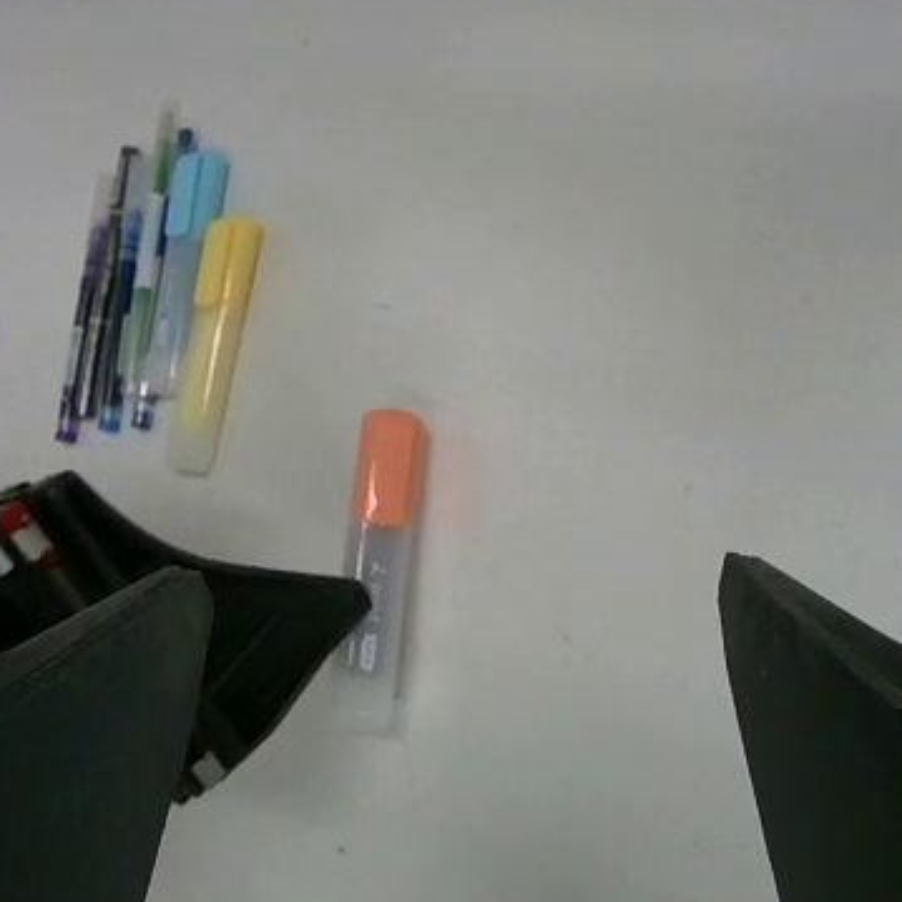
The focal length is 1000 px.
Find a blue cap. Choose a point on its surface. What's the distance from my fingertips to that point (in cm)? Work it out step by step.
Where the fingertips would meet: at (462, 585), depth: about 14.9 cm
Blue cap: at (199, 179), depth: about 46.2 cm
Forward = object depth - fingertip depth = 46.2 - 14.9 = 31.3 cm
Right of the fingertips: about -13.4 cm
Down from the fingertips: about -14.8 cm
Straight-line distance = sqrt(forward^2 + right^2 + down^2) = sqrt(31.3^2 + (-13.4)^2 + (-14.8)^2) = 37.1 cm
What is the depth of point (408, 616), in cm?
38.1
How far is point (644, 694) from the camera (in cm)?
33.2
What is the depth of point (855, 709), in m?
0.094
